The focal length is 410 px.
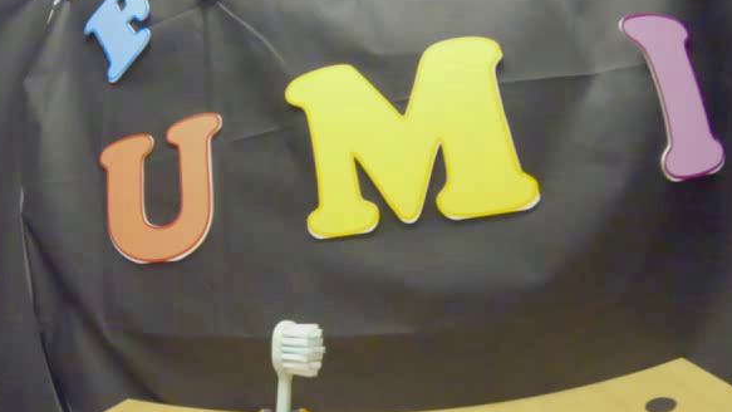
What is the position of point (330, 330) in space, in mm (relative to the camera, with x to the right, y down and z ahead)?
(-52, 229, 627)

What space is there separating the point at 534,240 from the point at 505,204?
7.5cm

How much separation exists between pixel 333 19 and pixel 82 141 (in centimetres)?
65.4

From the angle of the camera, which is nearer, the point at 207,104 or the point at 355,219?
the point at 355,219

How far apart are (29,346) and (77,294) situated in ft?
0.70

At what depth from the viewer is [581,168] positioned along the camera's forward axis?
0.55m

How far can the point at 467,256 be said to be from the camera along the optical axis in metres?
0.59

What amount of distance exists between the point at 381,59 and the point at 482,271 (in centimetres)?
41.6

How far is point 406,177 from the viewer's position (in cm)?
62.2

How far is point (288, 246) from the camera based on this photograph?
662mm

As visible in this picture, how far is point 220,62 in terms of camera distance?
2.402 ft

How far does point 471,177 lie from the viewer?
594mm

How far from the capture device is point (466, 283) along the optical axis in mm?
587

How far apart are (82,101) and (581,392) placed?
1.30 m

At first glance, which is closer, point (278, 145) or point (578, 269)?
point (578, 269)

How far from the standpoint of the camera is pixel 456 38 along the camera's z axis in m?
0.61

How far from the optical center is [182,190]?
722 mm

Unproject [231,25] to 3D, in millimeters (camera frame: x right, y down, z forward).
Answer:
(-257, -430, 728)

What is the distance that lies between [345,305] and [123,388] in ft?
1.94

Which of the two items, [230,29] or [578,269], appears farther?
[230,29]

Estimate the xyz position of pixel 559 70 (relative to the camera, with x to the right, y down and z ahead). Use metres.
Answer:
(0.316, -0.242, 0.558)
